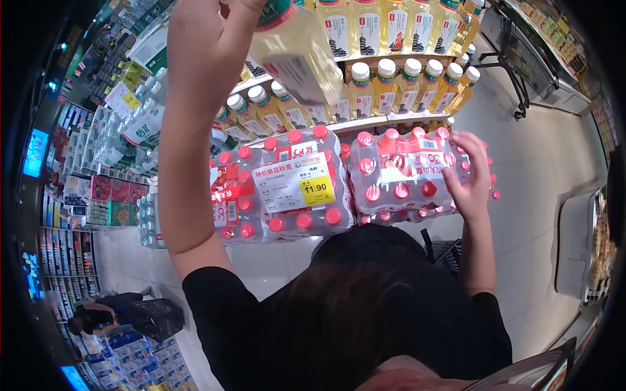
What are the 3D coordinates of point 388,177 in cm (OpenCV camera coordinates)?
(14.1, -4.1, 38.0)

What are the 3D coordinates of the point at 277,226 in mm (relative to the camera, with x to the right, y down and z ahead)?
(-83, 59, 403)

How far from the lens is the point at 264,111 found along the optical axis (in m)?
0.47

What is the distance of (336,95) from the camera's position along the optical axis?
0.749ft

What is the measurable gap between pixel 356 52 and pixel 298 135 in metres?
0.24

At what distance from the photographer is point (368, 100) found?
462 millimetres

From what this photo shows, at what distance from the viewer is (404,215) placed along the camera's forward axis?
63.3 centimetres

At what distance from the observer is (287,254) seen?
1505mm

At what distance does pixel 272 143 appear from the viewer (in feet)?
1.43

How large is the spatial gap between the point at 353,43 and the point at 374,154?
0.828 feet

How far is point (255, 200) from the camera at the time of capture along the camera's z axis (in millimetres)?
439

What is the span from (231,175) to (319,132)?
0.736ft

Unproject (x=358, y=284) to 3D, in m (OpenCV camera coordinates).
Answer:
(0.051, 0.109, 0.234)

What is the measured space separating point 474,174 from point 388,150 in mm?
201

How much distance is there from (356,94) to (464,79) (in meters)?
0.34

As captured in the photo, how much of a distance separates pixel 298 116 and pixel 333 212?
0.29 m

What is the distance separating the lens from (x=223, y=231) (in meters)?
0.43

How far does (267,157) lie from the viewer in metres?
0.48
